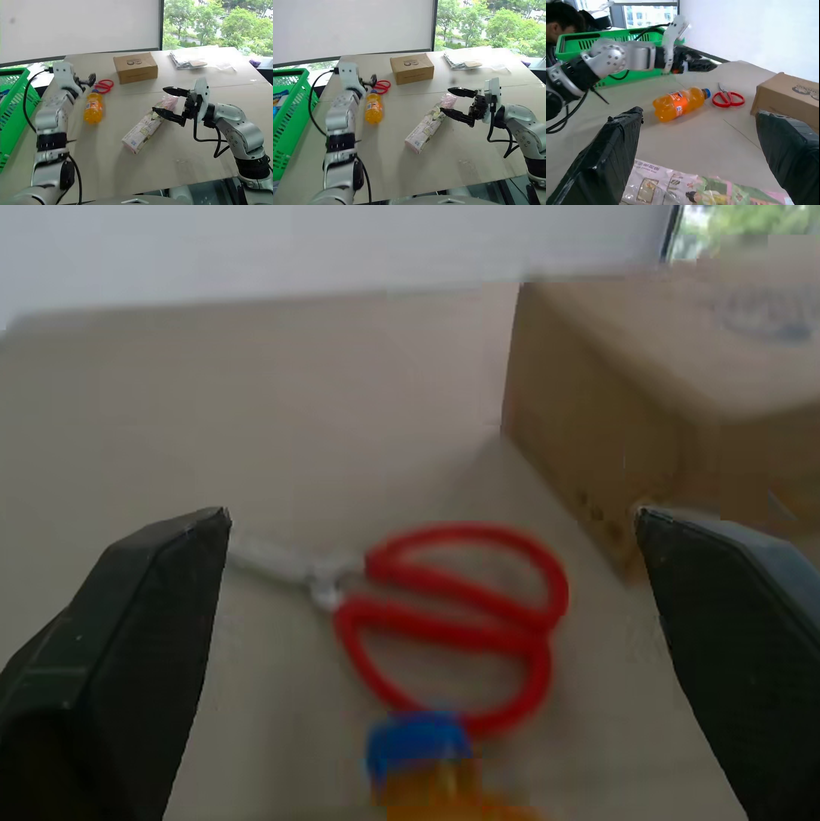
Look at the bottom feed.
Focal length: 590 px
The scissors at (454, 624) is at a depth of 234 mm.
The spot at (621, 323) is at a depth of 269 mm.
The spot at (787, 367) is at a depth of 243 mm.
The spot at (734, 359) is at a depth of 247 mm.
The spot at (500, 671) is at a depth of 222 mm.
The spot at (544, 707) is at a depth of 210 mm.
